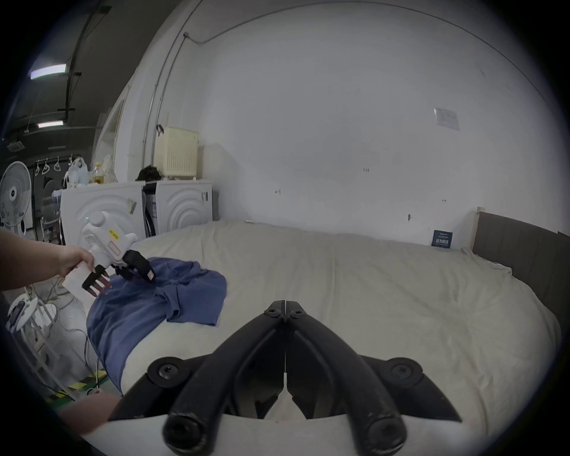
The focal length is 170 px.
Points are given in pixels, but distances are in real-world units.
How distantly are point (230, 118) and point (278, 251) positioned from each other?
1.388 metres

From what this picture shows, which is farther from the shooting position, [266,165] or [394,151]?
[266,165]

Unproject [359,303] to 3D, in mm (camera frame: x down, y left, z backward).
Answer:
(193, -192, -382)

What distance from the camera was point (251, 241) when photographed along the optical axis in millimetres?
827

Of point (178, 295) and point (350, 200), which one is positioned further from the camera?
point (350, 200)

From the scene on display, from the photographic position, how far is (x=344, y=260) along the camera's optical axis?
0.641 metres

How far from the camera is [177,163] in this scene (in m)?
1.220

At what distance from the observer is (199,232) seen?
2.987 ft

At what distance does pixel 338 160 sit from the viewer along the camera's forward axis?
3.524 ft

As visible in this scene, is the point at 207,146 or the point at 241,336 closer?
the point at 241,336

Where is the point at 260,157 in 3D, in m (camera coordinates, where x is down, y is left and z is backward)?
(-0.582, 0.197, -1.294)

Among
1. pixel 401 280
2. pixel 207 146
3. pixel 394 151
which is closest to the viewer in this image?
pixel 401 280

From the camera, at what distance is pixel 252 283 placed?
458 mm

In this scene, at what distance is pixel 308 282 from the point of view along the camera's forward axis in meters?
0.480

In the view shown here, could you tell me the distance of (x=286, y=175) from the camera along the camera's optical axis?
1240 millimetres

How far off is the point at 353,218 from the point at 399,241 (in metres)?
0.371

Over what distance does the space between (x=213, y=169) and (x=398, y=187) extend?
1.602m

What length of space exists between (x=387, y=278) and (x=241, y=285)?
47.1cm

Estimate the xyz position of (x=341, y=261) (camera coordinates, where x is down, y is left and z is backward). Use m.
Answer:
(0.131, -0.223, -0.633)

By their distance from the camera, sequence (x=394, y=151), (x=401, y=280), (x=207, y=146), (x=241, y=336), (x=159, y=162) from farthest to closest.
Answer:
(x=207, y=146) → (x=159, y=162) → (x=394, y=151) → (x=401, y=280) → (x=241, y=336)

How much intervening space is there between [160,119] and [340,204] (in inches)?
86.74

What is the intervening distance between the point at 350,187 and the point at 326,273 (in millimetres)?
755

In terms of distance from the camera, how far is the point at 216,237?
0.847 meters
